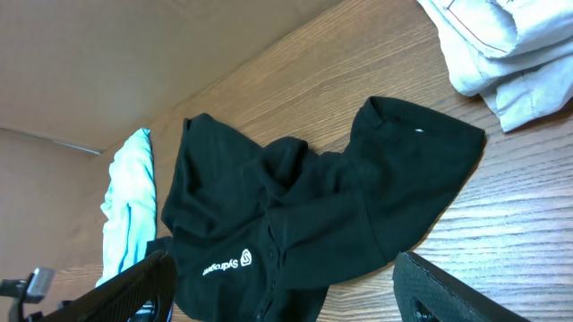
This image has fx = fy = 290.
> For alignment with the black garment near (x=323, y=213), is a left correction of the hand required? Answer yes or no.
no
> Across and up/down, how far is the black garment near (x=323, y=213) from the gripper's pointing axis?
In the gripper frame, pointing the fingers straight at the black garment near (x=323, y=213) calls for a shift of 4.0 cm right and 10.4 cm down.
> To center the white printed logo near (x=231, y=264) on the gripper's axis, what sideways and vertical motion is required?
The gripper should go 7.6 cm left and 23.3 cm down.
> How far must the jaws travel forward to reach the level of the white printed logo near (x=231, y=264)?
Close to 23.9 cm.
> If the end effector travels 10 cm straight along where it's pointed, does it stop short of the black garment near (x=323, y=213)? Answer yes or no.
yes
